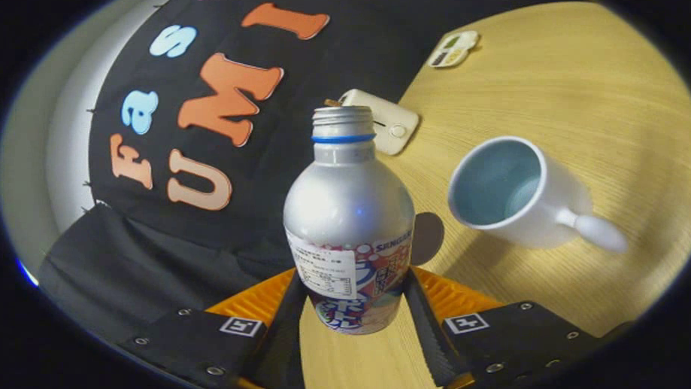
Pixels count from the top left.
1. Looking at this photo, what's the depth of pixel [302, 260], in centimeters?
11.2 centimeters
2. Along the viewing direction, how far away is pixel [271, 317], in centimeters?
8.8 centimeters
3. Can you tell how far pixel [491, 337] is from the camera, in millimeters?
58 millimeters
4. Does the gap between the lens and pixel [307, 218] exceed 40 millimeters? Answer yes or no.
yes
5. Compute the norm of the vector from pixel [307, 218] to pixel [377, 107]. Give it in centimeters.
35.9 centimeters
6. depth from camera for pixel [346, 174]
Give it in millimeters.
101 millimeters
